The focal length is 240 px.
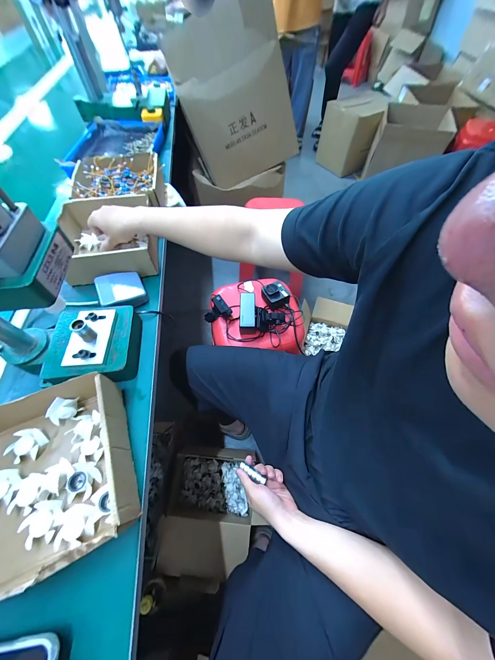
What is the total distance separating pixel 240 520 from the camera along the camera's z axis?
78.8 centimetres

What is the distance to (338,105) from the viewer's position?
1.931 meters

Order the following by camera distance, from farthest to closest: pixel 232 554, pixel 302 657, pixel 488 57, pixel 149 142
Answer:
pixel 488 57 > pixel 149 142 > pixel 232 554 > pixel 302 657

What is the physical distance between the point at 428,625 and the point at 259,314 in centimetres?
62.8

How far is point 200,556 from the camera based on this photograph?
0.694 m

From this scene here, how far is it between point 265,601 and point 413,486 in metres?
0.346

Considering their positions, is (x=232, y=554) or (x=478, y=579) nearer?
(x=478, y=579)

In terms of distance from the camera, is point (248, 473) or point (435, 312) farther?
point (248, 473)

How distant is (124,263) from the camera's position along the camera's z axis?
491mm

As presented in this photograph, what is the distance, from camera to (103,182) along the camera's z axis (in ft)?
1.883

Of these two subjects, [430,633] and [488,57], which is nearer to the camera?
[430,633]

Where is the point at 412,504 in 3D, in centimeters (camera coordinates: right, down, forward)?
(18.9, 20.0, 27.0)

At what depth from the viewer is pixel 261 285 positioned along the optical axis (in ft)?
2.747

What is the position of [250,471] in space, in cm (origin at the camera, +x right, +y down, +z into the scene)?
(0.6, 30.7, 51.0)

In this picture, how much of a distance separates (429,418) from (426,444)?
0.031 meters

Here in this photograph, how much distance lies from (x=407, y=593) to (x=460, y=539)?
6.82 inches

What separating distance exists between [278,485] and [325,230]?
0.501 m

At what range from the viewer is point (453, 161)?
0.646 ft

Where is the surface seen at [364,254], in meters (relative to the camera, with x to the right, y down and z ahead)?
(0.122, -0.079, 0.246)

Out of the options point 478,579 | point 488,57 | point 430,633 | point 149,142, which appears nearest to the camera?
point 478,579

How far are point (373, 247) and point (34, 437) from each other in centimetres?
50.2

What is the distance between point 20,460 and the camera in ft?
1.072

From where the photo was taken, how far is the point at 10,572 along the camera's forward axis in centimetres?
27.6
